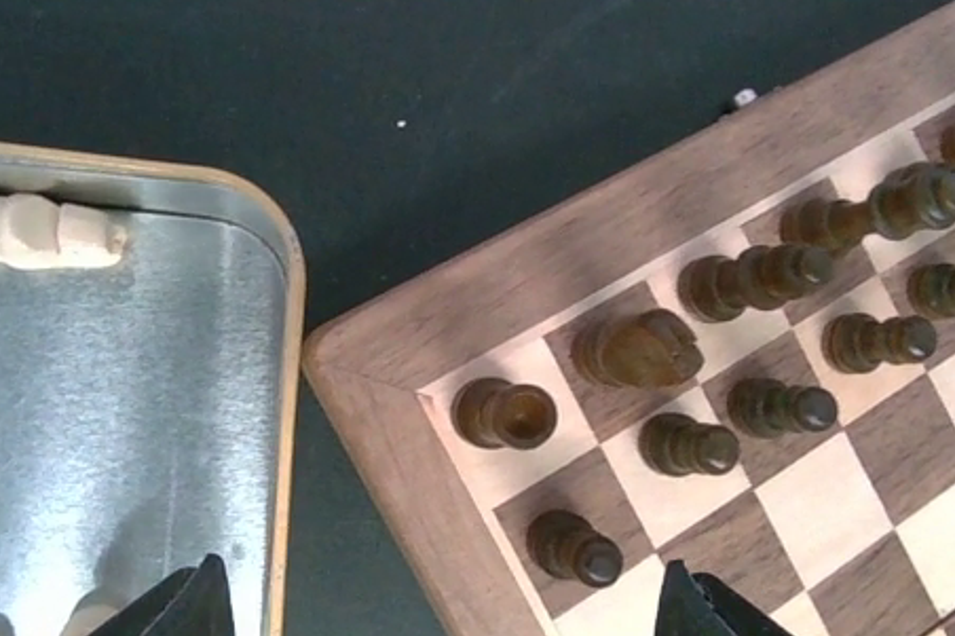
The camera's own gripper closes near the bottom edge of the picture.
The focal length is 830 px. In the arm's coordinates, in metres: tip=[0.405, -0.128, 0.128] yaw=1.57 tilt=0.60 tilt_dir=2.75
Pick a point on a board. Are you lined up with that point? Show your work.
Board: at (926, 539)
Going straight down, the gripper lands at: (334, 505)
Error right in the image: about 0.153 m
Error up in the image: about -0.010 m
Image right, in the arm's axes = (cos(yaw), sin(yaw)) = (cos(1.57), sin(1.57)) = (0.001, 1.000)
Image up, in the arm's axes = (-sin(yaw), cos(yaw)) = (-1.000, 0.001)
Move = error right * image right + error up * image up = 0.153 * (0.001, 1.000) + (-0.010) * (-1.000, 0.001) = (0.010, 0.153) m
Target = tip + move = (0.405, -0.128) + (0.010, 0.153) = (0.415, 0.025) m
Length of the move = sqrt(0.010^2 + 0.153^2) = 0.153 m
Lined up (within 0.02 m)? 0.153 >= 0.02, so no
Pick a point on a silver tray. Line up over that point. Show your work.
Silver tray: at (1, 444)
Going straight down, the gripper lands at: (334, 505)
Error right in the image: about -0.078 m
Error up in the image: about 0.016 m
Image right, in the arm's axes = (cos(yaw), sin(yaw)) = (cos(1.57), sin(1.57)) = (0.001, 1.000)
Image up, in the arm's axes = (-sin(yaw), cos(yaw)) = (-1.000, 0.001)
Move = error right * image right + error up * image up = -0.078 * (0.001, 1.000) + 0.016 * (-1.000, 0.001) = (-0.016, -0.078) m
Target = tip + move = (0.405, -0.128) + (-0.016, -0.078) = (0.389, -0.206) m
Length of the move = sqrt((-0.016)^2 + (-0.078)^2) = 0.080 m
Lined up to begin with (within 0.02 m)? 0.080 >= 0.02, so no
